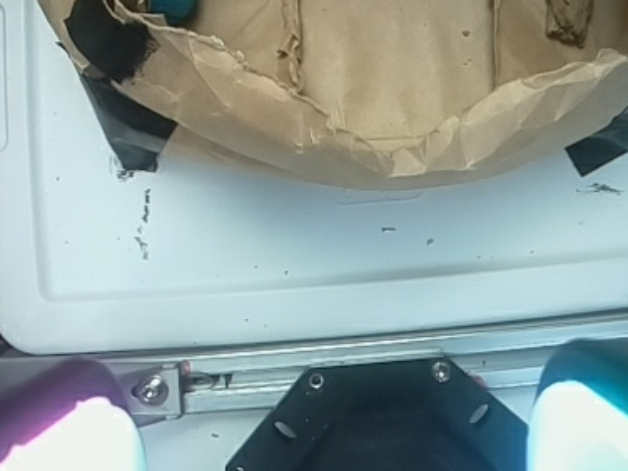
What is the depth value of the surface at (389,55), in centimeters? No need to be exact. 29 cm
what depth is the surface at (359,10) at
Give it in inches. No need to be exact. 12 in
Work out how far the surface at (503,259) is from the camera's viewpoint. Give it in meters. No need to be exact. 0.30 m
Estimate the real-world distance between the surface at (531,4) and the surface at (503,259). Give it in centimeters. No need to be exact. 14 cm
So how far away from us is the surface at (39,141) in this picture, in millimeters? 301 mm
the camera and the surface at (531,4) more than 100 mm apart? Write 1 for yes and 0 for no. 1
